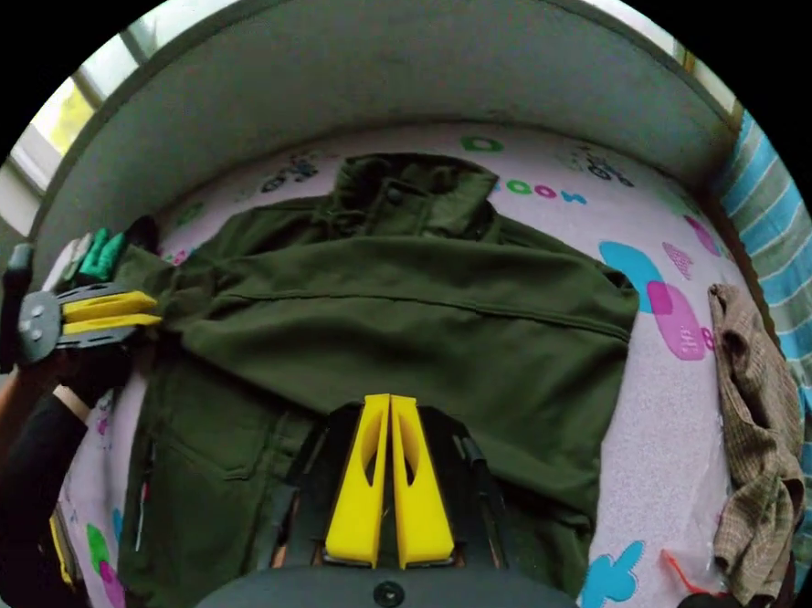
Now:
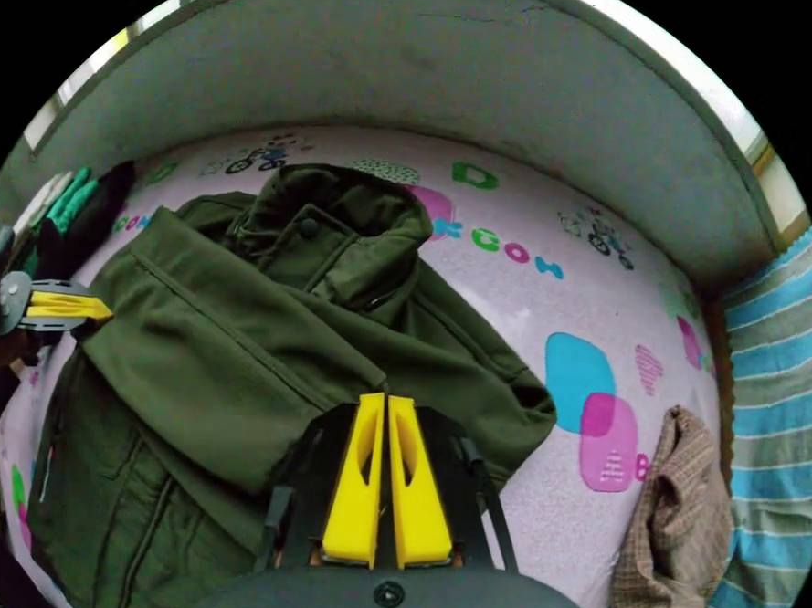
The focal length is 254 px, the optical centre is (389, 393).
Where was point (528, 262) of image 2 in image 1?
[556, 196]
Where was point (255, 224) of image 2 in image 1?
[341, 206]
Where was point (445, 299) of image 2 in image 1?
[518, 230]
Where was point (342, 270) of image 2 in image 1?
[440, 218]
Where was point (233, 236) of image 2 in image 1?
[321, 222]
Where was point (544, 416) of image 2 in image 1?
[631, 291]
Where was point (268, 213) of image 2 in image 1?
[349, 196]
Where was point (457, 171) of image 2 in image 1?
[466, 144]
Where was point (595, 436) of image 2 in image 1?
[665, 315]
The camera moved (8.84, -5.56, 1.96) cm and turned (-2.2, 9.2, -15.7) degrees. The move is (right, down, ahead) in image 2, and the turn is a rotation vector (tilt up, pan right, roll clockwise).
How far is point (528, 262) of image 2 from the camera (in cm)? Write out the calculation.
Match in image 1: (556, 196)
Lens distortion: too large to triangulate
Estimated depth ≈ 23.8 cm
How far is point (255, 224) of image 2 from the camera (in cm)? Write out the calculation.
Match in image 1: (341, 206)
Lens distortion: too large to triangulate
Estimated depth ≈ 17.6 cm
